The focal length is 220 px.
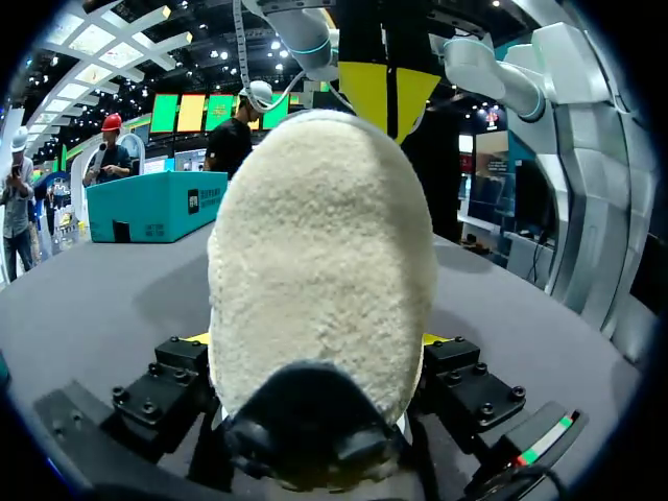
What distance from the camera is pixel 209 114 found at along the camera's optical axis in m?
4.108

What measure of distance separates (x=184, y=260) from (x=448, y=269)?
0.394 m

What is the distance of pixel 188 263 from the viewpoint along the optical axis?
0.271 meters

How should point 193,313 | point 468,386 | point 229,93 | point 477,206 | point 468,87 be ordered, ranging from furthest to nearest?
1. point 229,93
2. point 477,206
3. point 468,87
4. point 193,313
5. point 468,386

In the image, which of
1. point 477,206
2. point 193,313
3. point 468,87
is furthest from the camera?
point 477,206

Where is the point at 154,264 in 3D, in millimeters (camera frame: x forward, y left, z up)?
(252, 253, -21)

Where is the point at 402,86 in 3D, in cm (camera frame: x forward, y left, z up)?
(7.0, -3.1, 6.9)

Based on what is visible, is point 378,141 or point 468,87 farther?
point 468,87

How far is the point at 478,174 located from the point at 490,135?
35.65 inches

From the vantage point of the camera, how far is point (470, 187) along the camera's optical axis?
3864mm

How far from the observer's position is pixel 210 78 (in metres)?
3.725

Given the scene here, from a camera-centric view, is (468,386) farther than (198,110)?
No

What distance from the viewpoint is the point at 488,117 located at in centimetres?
295.9

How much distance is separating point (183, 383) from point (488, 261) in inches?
18.09

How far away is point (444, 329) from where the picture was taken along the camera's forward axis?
0.161m

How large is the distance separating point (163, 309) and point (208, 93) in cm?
612.1

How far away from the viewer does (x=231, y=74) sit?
391.4 centimetres

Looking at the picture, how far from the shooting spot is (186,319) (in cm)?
15.4

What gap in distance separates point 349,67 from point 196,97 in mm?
6179

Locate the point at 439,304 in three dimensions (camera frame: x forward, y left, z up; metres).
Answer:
(0.201, -0.116, -0.056)

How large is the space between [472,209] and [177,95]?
7444 mm

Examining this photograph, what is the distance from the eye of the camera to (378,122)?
79 millimetres
